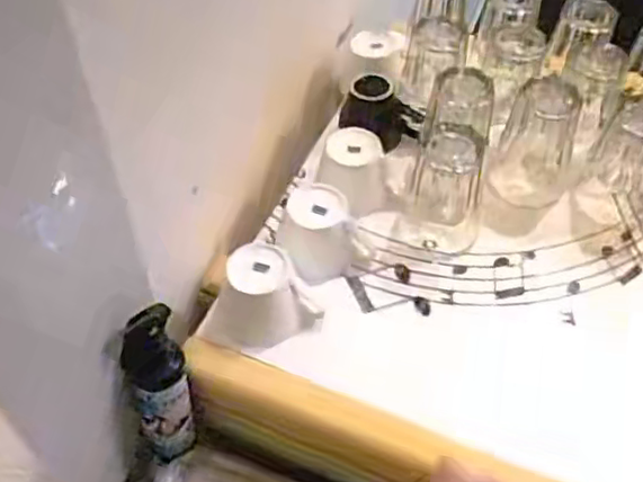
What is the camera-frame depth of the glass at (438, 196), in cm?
73.9
